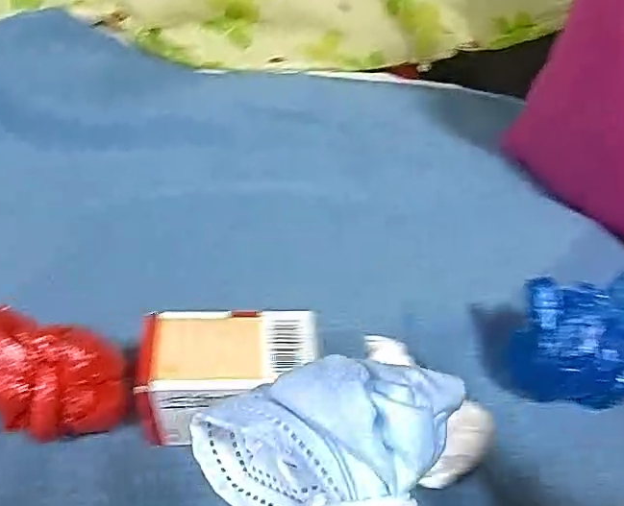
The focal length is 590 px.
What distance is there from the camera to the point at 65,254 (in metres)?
0.39

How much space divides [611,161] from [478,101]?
305 mm

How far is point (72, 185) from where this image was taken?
45.5 centimetres

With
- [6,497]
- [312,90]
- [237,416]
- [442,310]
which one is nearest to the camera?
[237,416]

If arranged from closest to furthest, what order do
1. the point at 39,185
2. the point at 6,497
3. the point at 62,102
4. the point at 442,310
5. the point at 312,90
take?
1. the point at 6,497
2. the point at 442,310
3. the point at 39,185
4. the point at 62,102
5. the point at 312,90

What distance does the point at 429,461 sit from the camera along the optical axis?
0.11 meters

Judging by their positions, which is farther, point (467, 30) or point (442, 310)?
point (467, 30)

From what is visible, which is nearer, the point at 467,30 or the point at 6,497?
the point at 6,497

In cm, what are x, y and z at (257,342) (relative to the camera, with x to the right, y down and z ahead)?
(-2.5, 4.1, 27.1)

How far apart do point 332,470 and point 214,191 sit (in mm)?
379

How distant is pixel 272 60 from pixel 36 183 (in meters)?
0.43

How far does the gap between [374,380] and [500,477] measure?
20.1 centimetres

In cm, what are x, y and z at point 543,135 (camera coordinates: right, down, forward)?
(22.3, -12.4, 54.6)

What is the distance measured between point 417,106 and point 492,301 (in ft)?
1.21

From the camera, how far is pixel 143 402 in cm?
25.1

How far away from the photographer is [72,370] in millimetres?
263

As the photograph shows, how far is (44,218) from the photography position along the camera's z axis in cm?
41.8

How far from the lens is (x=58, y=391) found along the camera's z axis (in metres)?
0.26

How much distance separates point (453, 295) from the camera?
1.293ft

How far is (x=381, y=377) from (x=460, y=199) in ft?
1.34

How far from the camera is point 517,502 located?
268 mm

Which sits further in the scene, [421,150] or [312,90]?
[312,90]

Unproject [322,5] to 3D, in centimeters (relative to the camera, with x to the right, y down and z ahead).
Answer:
(1.0, -37.1, 82.2)
